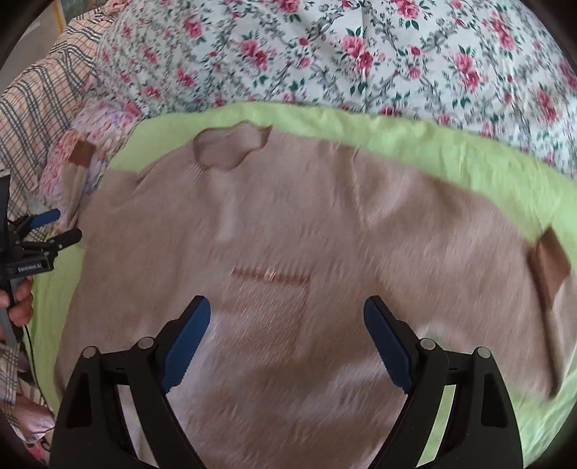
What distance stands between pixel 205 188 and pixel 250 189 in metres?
0.071

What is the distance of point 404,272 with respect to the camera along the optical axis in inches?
7.85

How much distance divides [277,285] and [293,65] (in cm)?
26.7

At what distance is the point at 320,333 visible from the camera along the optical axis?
0.614 feet

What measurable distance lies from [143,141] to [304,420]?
56.8 centimetres

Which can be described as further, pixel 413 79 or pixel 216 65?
pixel 216 65

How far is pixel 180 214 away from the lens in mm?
285

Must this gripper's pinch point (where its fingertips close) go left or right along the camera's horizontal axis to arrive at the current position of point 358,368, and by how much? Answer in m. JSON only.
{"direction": "right", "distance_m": 0.064}

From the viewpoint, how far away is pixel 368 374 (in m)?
0.162

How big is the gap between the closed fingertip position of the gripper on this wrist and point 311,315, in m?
0.083

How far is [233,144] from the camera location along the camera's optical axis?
1.031 ft

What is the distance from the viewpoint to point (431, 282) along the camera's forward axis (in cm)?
18.4

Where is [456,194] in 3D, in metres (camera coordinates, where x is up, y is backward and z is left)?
(0.053, -0.207, -0.206)

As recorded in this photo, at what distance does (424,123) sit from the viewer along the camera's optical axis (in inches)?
9.44

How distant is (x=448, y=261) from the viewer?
7.36 inches

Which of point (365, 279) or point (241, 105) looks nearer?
point (365, 279)

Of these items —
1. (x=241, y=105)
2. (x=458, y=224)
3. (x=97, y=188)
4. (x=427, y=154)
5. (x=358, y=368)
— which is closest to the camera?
(x=358, y=368)

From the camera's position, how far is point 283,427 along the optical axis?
150mm

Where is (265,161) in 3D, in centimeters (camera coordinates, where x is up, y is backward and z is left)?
(10.6, -29.1, 2.8)

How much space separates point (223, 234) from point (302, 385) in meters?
0.189

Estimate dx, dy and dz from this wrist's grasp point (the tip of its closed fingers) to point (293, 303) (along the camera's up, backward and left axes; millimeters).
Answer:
(-27, -82, -6)

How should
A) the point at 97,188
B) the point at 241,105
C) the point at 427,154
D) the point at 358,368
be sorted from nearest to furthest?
the point at 358,368, the point at 427,154, the point at 241,105, the point at 97,188

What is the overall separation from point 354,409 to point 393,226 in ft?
0.625

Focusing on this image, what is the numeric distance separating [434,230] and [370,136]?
0.492 ft

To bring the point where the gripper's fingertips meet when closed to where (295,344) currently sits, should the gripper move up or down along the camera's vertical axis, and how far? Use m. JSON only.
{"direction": "down", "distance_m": 0.061}

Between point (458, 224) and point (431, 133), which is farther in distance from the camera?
point (431, 133)

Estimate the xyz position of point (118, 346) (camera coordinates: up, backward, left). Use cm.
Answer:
(-10.8, -15.7, 16.9)
